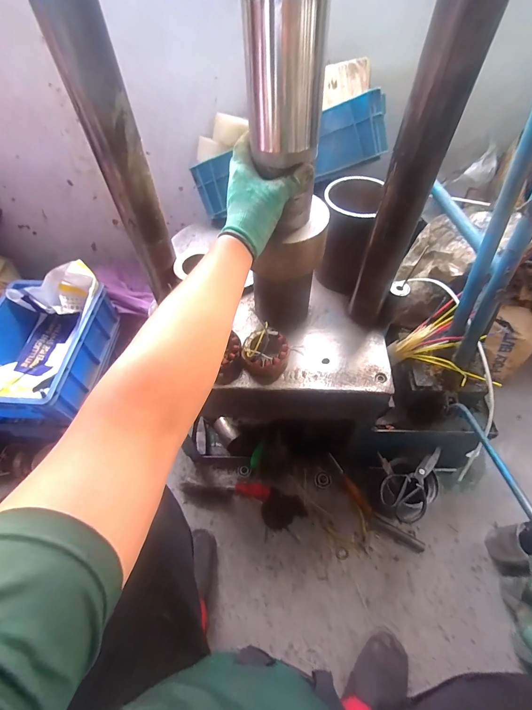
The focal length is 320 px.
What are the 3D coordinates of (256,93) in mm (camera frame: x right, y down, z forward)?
(-11, -303, 376)

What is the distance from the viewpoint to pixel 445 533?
823mm

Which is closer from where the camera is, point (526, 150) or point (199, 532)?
point (526, 150)

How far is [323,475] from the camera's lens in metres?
0.899

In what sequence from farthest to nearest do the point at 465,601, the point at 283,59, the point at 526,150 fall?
the point at 465,601, the point at 526,150, the point at 283,59

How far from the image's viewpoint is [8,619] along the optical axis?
16.8cm

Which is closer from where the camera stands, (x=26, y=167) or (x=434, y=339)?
(x=434, y=339)

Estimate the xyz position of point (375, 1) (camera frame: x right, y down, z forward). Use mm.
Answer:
(232, -747, 687)

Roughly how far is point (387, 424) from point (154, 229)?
611 millimetres

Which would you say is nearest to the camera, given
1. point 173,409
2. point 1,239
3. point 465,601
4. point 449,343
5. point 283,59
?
point 173,409

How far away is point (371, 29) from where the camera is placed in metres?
0.717

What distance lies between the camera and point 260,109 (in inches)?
15.26

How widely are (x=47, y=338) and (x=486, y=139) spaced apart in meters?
1.383

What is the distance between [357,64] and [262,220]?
20.39 inches

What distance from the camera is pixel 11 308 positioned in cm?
94.2

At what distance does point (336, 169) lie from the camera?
2.330 feet

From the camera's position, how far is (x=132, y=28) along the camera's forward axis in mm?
724

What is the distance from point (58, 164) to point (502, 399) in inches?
60.29

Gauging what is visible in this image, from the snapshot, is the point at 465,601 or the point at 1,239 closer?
the point at 465,601

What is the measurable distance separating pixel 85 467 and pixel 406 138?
48.7 cm

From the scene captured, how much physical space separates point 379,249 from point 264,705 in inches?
23.49

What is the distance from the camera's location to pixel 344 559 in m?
0.798

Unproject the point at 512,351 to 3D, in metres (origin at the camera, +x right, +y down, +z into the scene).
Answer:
(0.746, -0.011, 0.985)
